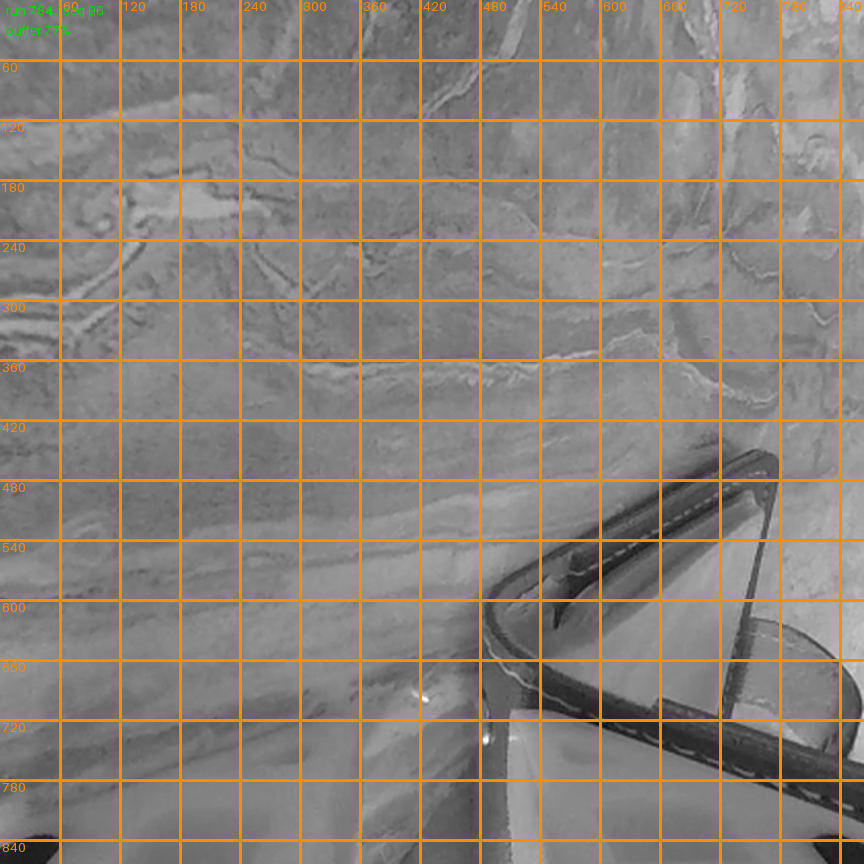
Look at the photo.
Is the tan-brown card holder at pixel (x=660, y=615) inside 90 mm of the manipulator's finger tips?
Yes

